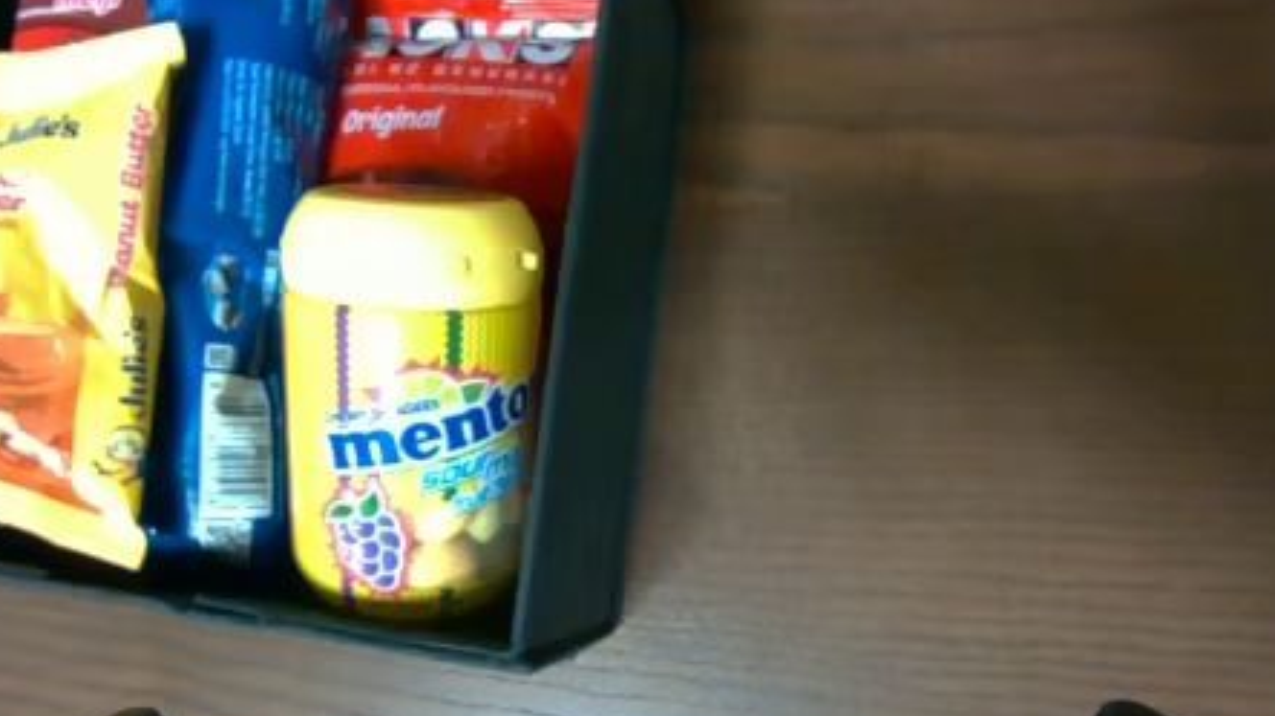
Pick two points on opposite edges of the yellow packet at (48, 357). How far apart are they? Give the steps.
True size: about 11.5 cm
Edges: (35, 531), (72, 47)
Apparent size = sqrt((72 - 35)^2 + (531 - 47)^2) = 485 px
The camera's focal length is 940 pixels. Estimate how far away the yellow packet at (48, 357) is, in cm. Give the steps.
Depth = focal length * true size / apparent size = 940 * 11.5 / 485 = 22.3 cm
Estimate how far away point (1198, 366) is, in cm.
23.7
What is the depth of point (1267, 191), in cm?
23.8
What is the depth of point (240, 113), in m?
0.23
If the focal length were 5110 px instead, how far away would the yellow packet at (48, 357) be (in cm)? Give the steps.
Depth = focal length * true size / apparent size = 5110 * 11.5 / 485 = 121.2 cm
